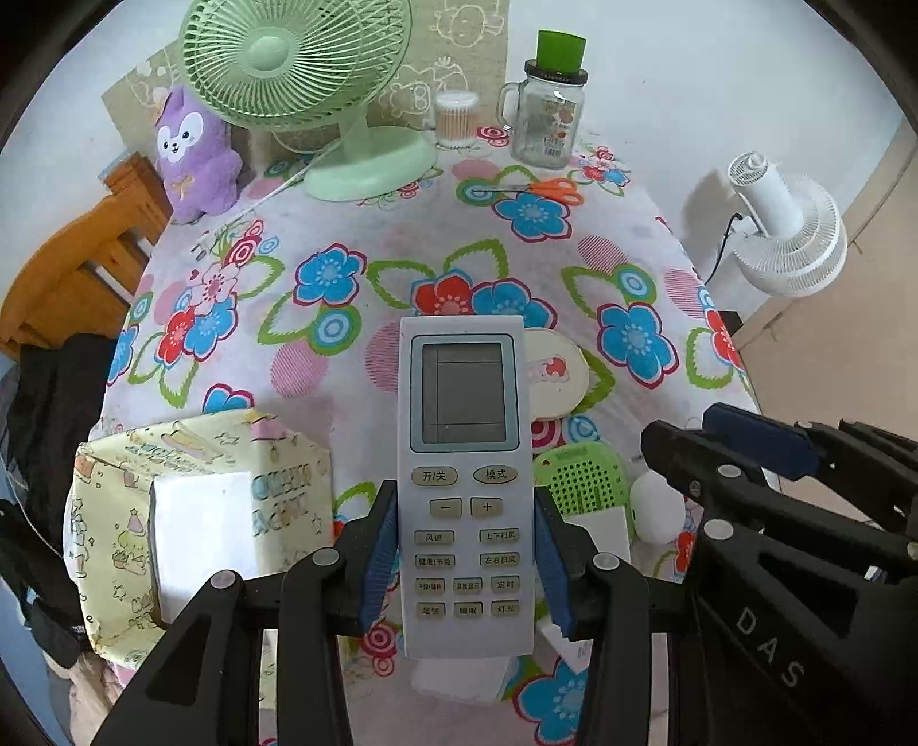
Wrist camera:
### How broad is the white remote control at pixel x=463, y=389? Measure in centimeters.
It's about 4.3 cm across.

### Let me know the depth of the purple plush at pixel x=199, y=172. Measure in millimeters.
It's roughly 286 mm from the lens.

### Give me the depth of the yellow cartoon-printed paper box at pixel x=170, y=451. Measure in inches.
Approximately 6.5 in.

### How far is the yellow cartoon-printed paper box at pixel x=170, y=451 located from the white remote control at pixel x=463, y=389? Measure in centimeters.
About 19.6 cm, straight-line.

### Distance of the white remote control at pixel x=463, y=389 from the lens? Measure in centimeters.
Its depth is about 11.4 cm.

